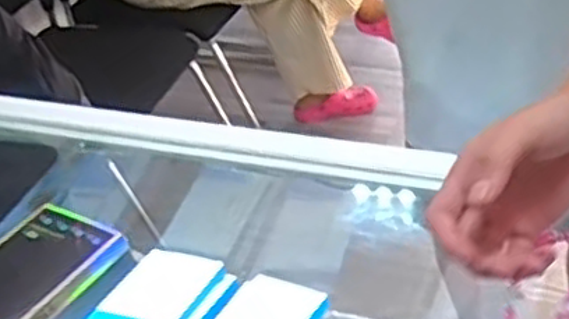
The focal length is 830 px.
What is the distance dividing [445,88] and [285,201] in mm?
343

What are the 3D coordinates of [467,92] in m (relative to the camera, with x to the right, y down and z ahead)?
(0.246, -0.091, 1.107)

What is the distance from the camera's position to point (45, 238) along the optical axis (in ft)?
2.062

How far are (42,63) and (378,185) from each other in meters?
0.609

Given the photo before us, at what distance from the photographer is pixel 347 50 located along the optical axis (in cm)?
274.0

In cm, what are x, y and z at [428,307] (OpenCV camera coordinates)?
(14.6, 15.0, 82.7)

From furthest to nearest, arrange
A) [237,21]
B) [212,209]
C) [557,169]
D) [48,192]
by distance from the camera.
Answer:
[237,21] → [48,192] → [212,209] → [557,169]

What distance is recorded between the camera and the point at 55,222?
0.642 metres

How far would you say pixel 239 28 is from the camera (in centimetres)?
253.7

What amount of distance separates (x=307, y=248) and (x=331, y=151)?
20.9cm

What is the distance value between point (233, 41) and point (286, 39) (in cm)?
19.7

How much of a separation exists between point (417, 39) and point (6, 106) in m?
0.552

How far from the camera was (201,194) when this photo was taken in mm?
938

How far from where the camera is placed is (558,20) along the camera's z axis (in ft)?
3.337

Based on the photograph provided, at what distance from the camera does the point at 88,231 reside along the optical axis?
62.2 cm

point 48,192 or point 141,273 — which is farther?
point 48,192

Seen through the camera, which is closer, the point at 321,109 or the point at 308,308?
the point at 308,308

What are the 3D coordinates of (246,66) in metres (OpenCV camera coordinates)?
(-0.109, -0.278, 2.589)

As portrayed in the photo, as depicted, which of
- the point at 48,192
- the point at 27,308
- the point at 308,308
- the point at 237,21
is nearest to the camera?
the point at 27,308

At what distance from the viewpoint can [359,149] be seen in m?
0.663

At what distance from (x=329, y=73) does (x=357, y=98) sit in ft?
0.413

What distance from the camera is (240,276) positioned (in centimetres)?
84.0

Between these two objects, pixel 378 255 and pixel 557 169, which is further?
pixel 378 255
